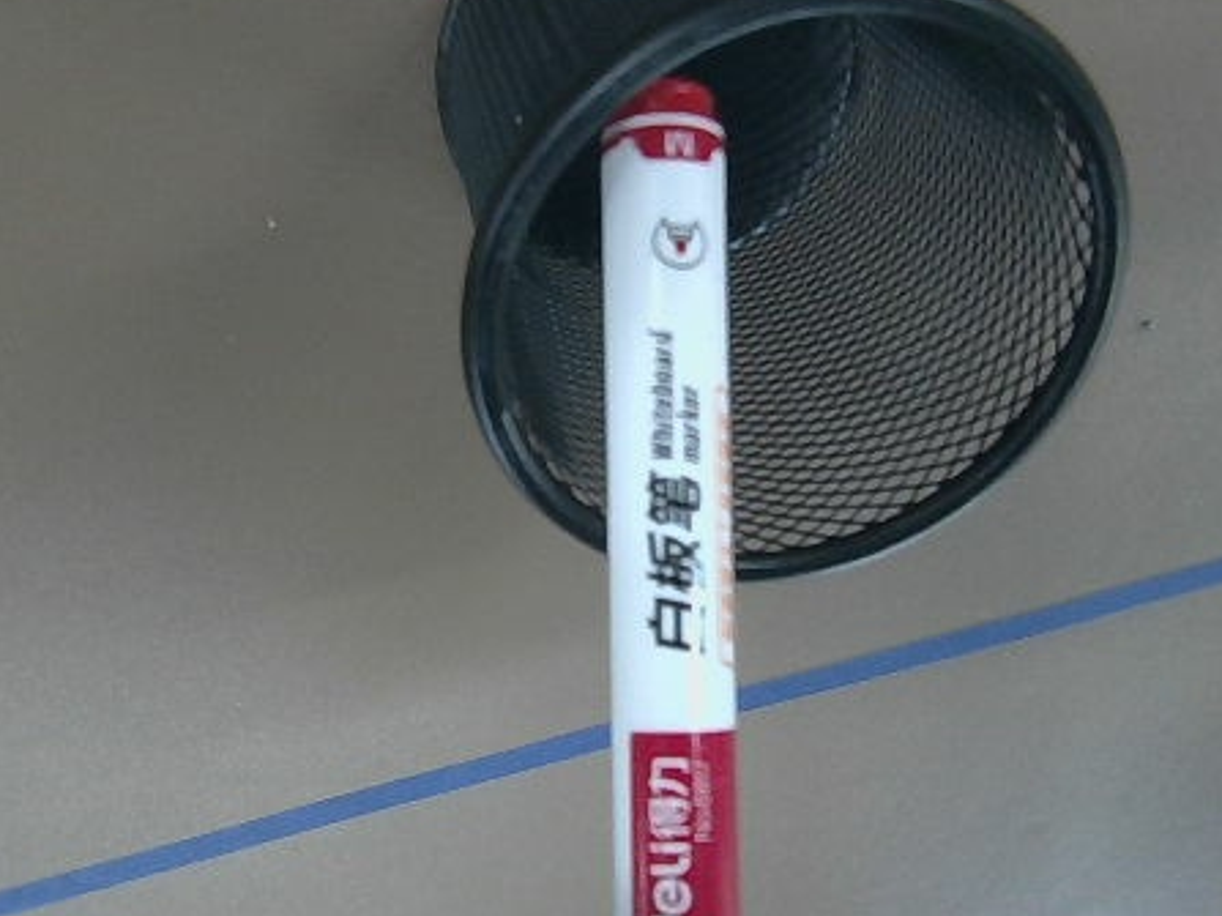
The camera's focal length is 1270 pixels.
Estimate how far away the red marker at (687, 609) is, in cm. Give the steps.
Real size ~ 1.4 cm
Edge pixels: (611, 611), (731, 609)
Apparent size = sqrt((731 - 611)**2 + (611 - 609)**2) = 120 px
Distance from the camera = focal length * real size / apparent size = 1270 * 1.4 / 120 = 14.8 cm
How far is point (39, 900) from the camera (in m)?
0.375
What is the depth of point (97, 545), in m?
0.304
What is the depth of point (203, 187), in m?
0.258
